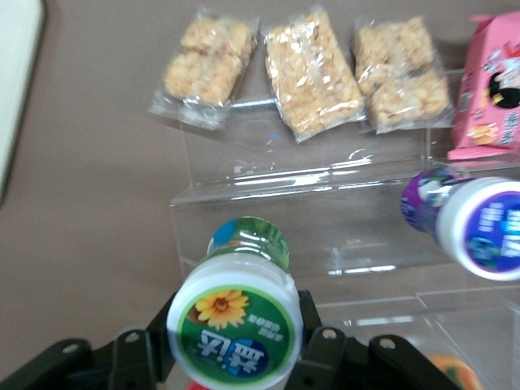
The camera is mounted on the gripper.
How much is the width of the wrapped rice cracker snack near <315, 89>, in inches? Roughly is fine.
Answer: 3
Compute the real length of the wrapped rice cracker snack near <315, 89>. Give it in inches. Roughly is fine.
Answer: 4
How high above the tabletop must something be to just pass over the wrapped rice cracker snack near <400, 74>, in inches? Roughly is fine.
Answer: 2
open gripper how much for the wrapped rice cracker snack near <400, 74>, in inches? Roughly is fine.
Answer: 3
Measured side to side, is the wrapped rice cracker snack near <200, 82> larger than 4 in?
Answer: no
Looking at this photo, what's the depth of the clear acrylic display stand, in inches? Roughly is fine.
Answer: 13
